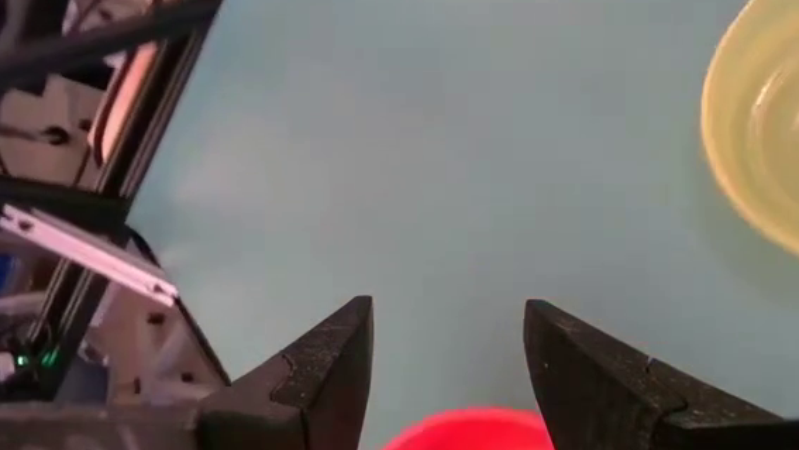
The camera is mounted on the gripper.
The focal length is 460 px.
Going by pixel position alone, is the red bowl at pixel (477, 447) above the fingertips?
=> No
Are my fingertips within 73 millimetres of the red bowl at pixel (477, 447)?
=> No
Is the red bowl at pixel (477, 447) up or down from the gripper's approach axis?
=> Down
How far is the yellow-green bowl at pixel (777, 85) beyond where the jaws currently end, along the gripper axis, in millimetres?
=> ~93 millimetres
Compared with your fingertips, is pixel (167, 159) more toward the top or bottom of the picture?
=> Top
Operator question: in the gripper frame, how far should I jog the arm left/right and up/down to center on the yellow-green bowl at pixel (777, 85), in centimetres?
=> 13.7 centimetres right; 4.9 centimetres up
